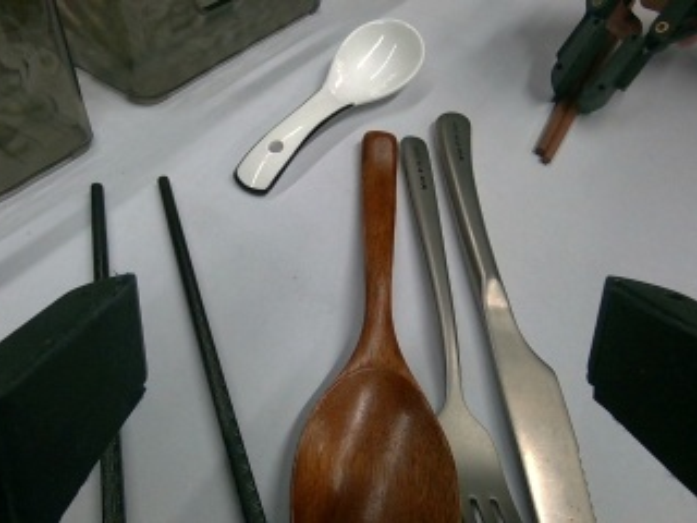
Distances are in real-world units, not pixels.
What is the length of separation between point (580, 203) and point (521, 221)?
0.04m

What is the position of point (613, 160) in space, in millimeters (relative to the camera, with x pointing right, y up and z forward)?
(136, 52, 250)

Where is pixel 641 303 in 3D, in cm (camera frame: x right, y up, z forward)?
(4.7, -0.7, 7.8)

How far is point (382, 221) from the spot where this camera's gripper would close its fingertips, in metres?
0.07

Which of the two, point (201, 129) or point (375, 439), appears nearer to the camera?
point (375, 439)

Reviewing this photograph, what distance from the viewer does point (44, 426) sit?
5.9cm

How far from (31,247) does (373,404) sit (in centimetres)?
12.6

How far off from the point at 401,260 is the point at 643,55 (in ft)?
0.59

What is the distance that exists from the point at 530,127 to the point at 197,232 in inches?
7.23

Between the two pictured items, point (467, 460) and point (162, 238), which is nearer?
point (467, 460)

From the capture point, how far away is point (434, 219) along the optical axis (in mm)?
193

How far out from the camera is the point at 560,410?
0.15m

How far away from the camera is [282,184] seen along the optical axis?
7.69 inches

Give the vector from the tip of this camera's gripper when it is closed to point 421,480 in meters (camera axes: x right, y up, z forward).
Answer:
(0.014, -0.047, 0.004)

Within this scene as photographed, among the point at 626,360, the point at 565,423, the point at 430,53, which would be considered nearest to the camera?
the point at 626,360

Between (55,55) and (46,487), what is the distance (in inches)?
5.84

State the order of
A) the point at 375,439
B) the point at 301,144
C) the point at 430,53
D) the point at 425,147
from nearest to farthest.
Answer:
the point at 375,439 < the point at 301,144 < the point at 425,147 < the point at 430,53

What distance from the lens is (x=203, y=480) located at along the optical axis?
123 millimetres

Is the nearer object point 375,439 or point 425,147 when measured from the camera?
point 375,439

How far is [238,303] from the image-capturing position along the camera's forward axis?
6.20 inches

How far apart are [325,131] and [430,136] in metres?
0.05

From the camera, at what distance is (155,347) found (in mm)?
143

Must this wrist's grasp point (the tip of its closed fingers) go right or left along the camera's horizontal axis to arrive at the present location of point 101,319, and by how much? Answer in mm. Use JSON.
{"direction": "left", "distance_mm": 42}

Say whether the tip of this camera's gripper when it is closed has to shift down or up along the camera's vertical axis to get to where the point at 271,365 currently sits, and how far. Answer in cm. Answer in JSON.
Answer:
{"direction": "down", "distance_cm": 2.5}

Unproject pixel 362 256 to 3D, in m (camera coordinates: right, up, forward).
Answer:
(0.005, 0.002, 0.180)

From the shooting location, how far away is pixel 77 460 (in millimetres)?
67

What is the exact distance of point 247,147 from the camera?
0.21 meters
